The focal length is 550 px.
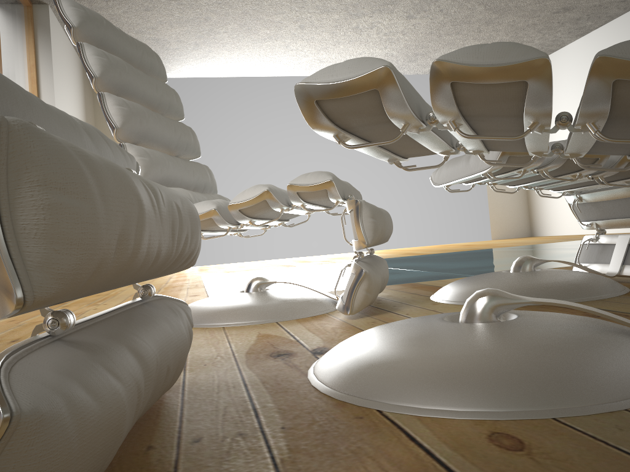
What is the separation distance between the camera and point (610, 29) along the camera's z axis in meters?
6.31

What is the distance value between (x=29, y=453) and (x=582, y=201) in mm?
1829

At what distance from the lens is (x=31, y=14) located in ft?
15.4

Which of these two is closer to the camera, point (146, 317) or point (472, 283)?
point (146, 317)

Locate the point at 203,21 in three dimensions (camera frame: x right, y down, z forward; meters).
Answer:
(-1.09, -1.96, 5.37)

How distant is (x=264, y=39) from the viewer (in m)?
5.96

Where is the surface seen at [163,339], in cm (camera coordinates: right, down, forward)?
(-18, 14, 65)

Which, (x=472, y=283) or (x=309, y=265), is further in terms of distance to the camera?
(x=309, y=265)

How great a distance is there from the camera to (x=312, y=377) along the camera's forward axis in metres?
0.80

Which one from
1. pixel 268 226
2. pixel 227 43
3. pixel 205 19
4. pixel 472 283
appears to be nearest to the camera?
pixel 472 283

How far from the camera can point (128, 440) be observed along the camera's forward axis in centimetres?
61

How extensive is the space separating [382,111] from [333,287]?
1.71 meters

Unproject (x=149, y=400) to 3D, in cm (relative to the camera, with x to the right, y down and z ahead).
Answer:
(-18, 20, 59)

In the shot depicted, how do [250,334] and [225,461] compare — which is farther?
[250,334]

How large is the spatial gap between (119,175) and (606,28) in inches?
285

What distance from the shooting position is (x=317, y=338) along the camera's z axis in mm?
1144

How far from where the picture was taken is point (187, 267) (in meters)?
0.83

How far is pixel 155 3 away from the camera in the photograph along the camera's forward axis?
4910mm

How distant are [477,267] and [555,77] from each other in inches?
218

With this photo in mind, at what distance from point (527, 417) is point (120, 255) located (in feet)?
1.45

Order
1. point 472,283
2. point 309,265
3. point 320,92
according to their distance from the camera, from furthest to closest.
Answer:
point 309,265, point 472,283, point 320,92

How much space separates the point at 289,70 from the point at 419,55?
1679mm

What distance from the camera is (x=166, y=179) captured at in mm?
1613
